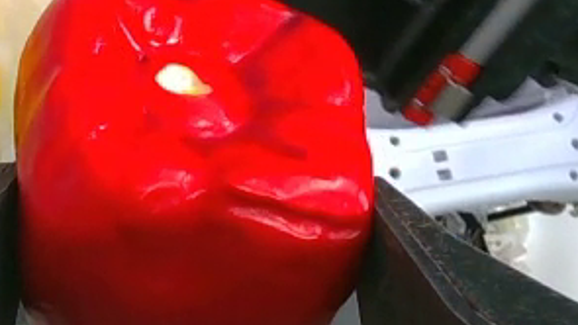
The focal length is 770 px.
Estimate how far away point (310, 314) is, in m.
0.13
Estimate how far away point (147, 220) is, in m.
0.11
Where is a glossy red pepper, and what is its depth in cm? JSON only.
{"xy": [192, 198], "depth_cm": 11.4}
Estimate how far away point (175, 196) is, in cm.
11.3
